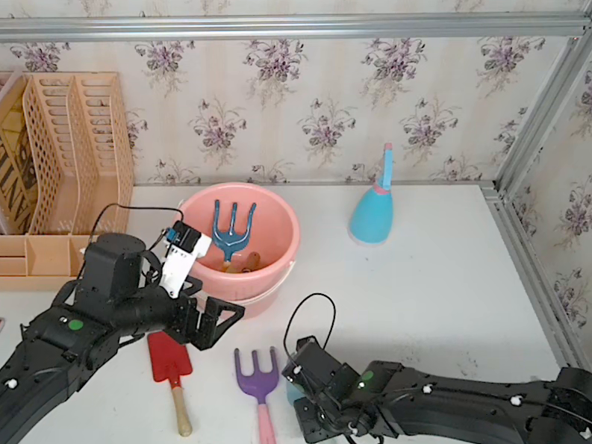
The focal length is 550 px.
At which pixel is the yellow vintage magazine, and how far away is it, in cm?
(4, 154), 97.0 cm
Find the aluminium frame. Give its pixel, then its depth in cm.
(550, 282), 112.8 cm
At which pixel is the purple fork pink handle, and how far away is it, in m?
(258, 384), 0.914 m
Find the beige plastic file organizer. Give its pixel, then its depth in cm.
(80, 122), 108.8 cm
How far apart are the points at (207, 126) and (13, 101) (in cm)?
38.9
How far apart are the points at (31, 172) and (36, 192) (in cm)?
4.2
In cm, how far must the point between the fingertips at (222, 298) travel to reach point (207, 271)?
9.6
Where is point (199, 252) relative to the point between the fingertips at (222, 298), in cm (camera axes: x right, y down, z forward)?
-2.9, -6.7, -7.7
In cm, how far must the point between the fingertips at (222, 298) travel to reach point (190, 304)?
11.0
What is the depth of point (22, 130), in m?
1.027
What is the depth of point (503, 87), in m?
1.097
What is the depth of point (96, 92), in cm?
108.4
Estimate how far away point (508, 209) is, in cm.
126.2
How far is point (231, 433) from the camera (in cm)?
87.5
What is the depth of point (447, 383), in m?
0.581
